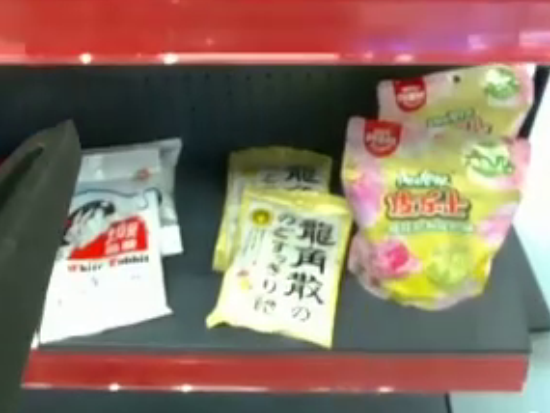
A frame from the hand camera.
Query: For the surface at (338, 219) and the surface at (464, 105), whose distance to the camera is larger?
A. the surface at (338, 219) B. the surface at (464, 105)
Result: A. the surface at (338, 219)
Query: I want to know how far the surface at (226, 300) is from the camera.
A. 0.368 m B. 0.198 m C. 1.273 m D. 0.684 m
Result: D. 0.684 m
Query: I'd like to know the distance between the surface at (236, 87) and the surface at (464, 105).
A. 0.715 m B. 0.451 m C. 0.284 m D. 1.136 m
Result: C. 0.284 m
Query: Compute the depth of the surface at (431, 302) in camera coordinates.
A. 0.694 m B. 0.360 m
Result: A. 0.694 m
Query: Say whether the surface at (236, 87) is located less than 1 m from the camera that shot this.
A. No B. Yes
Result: B. Yes
